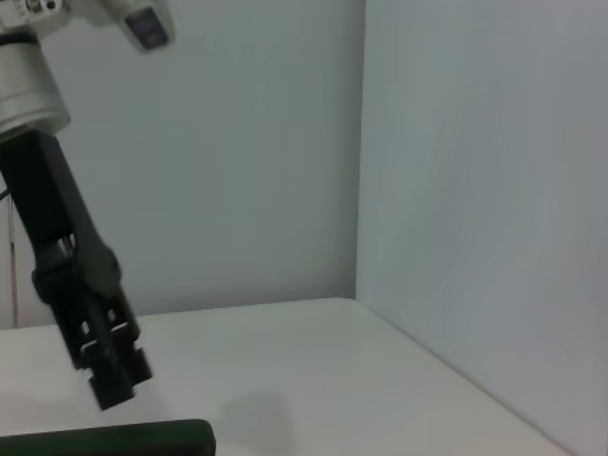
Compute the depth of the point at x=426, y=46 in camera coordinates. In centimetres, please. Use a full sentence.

From where the picture was taken, the point at x=426, y=46 is about 82 centimetres away.

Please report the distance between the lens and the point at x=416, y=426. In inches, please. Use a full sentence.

The estimated depth of the point at x=416, y=426 from the camera is 28 inches.

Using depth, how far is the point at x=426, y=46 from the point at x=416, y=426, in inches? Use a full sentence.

The distance separating the point at x=426, y=46 and the point at x=416, y=426 is roughly 14 inches.

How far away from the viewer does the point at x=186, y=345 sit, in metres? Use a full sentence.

The distance between the lens and the point at x=186, y=345 is 0.85 metres.

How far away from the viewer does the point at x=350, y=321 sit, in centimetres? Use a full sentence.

The point at x=350, y=321 has a depth from the camera of 95 centimetres.

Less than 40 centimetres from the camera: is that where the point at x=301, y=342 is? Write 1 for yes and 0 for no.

0

